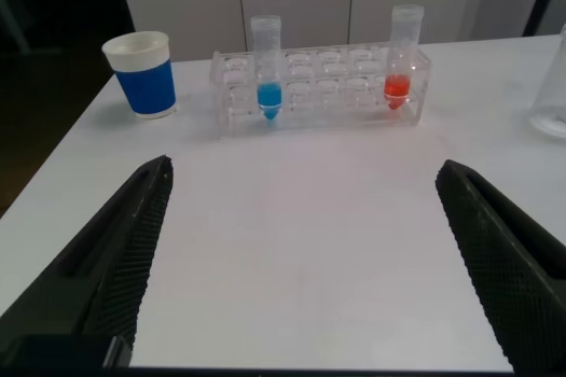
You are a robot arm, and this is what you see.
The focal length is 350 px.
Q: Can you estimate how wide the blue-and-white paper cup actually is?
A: Just about 6.2 centimetres.
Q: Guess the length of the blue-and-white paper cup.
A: That's around 10.8 centimetres.
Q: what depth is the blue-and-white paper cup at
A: 42.9 centimetres, roughly.
